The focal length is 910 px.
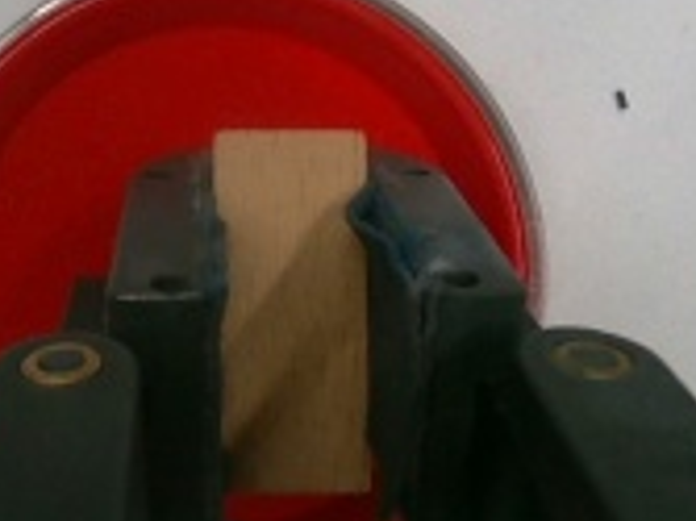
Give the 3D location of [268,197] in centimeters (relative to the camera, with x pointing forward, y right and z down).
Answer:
(9.7, -0.9, -0.7)

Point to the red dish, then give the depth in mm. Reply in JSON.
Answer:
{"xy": [39, 181], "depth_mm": 109}

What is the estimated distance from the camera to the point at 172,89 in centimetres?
11.1

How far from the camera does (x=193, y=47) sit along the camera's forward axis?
112 millimetres

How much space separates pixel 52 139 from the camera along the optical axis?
4.31 inches

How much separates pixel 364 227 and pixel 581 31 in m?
0.051

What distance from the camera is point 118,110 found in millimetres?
111

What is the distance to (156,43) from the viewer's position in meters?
0.111

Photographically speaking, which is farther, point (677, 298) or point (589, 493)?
point (677, 298)

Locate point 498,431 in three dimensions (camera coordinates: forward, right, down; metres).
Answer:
(0.084, 0.013, 0.016)

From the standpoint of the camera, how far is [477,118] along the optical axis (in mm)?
112

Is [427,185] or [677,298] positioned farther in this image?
[677,298]

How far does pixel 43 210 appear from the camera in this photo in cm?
10.9

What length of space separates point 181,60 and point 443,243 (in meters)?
0.044

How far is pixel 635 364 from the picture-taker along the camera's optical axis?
8.1cm

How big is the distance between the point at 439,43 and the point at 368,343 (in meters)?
0.040

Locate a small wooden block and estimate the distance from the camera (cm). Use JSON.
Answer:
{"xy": [293, 306], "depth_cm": 9.8}

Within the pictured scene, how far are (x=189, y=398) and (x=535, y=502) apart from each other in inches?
1.22
